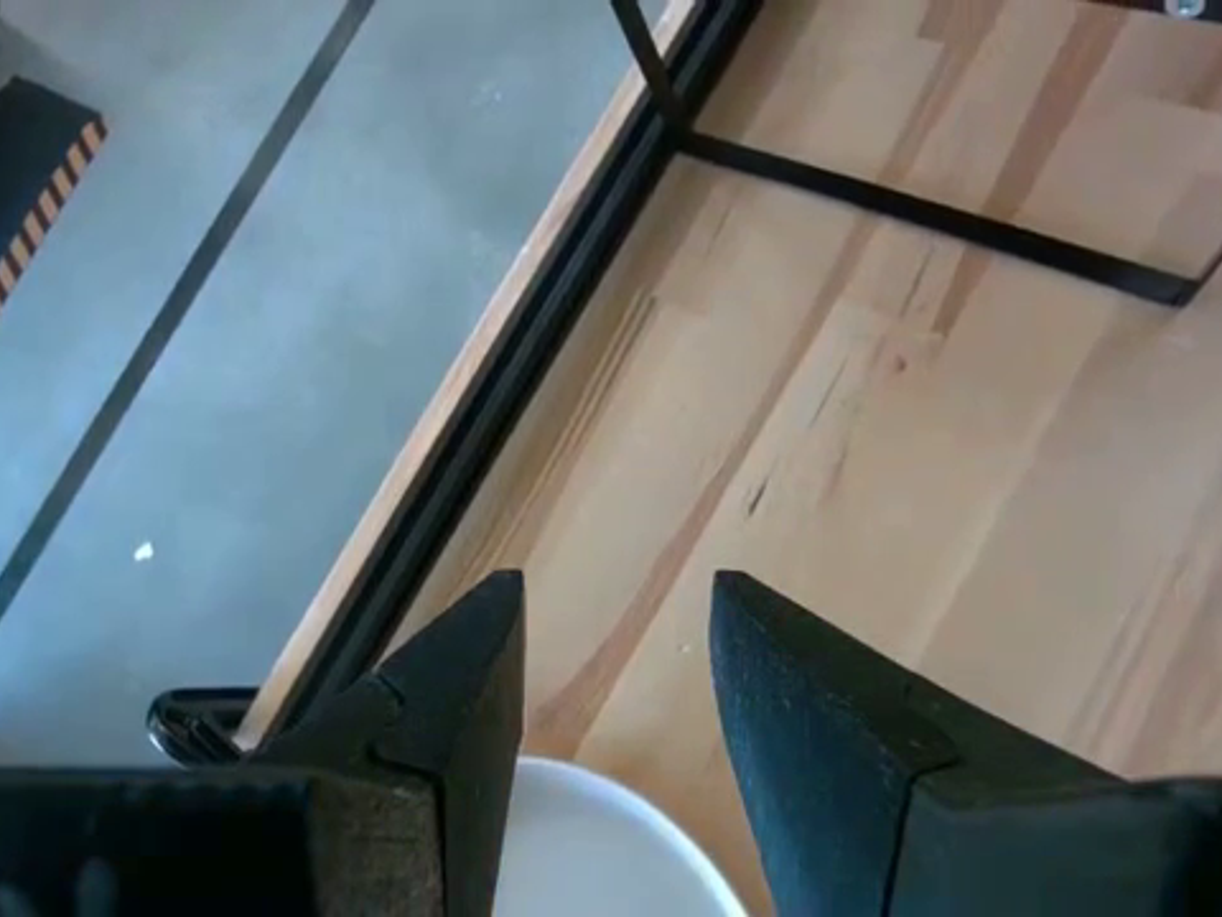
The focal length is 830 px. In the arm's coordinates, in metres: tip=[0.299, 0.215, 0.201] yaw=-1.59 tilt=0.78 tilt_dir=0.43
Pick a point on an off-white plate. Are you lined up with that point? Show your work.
Off-white plate: pixel (602, 857)
Going straight down, the gripper lands at: (813, 698)
Gap right in the image ≈ -0.081 m
Gap up in the image ≈ -0.055 m
Image right, in the arm's axes = (cos(yaw), sin(yaw)) = (cos(-1.59), sin(-1.59)) = (-0.019, -1.000)
Image up, in the arm's axes = (-sin(yaw), cos(yaw)) = (1.000, -0.019)
Move = gap right × image right + gap up × image up = -0.081 × (-0.019, -1.000) + (-0.055) × (1.000, -0.019) = (-0.053, 0.082) m
Goal = tip + move = (0.299, 0.215) + (-0.053, 0.082) = (0.246, 0.297) m
Distance to move = √((-0.053)² + 0.082²) = 0.098 m
Lined up (within 0.02 m)? 0.098 ≥ 0.02, so no
